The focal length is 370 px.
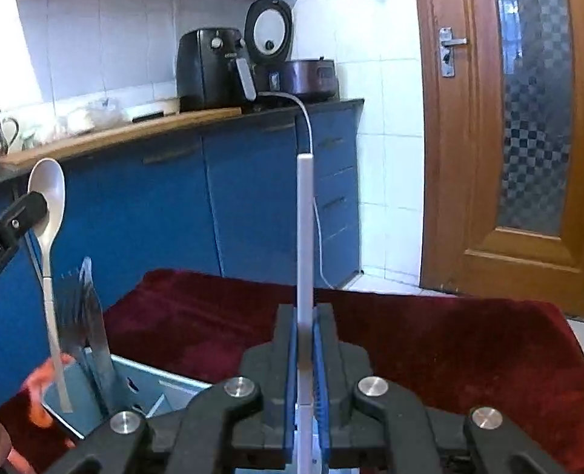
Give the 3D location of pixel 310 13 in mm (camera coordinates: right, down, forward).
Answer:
(74, -950, 1374)

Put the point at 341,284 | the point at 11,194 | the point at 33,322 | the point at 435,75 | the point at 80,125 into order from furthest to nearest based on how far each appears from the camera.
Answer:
the point at 341,284 > the point at 435,75 > the point at 80,125 > the point at 33,322 > the point at 11,194

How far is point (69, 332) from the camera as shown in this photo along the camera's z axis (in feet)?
0.684

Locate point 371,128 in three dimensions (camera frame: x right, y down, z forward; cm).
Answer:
(31.9, -43.4, 142.6)

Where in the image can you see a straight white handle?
[305, 224]

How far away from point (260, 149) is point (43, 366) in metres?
0.832

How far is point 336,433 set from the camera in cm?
7.2

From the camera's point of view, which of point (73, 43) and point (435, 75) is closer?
point (73, 43)

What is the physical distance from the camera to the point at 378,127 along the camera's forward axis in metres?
1.405

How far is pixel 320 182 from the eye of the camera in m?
1.317

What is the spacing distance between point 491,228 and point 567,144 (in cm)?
43.2

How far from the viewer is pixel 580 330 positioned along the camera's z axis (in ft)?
3.507

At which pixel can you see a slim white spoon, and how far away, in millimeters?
(49,224), 214 millimeters

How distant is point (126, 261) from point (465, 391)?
72.0 centimetres

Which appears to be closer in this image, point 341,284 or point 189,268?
point 189,268

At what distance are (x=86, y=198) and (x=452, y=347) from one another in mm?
692

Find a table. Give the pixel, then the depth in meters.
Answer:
[452, 345], 0.349 meters

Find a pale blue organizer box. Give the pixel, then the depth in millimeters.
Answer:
[155, 391], 217 millimeters

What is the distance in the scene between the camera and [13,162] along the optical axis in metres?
0.558

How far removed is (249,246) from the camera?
3.574ft

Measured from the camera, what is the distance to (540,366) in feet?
0.940
